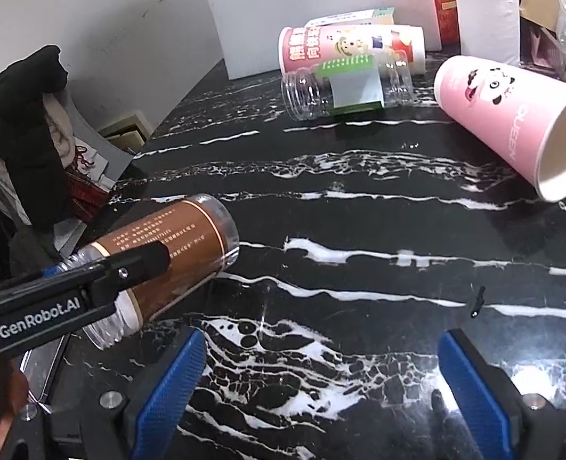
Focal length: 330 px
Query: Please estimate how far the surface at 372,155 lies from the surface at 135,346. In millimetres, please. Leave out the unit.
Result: 264
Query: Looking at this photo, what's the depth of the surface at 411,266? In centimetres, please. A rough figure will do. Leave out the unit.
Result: 20
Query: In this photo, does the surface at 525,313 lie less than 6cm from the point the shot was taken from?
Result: no
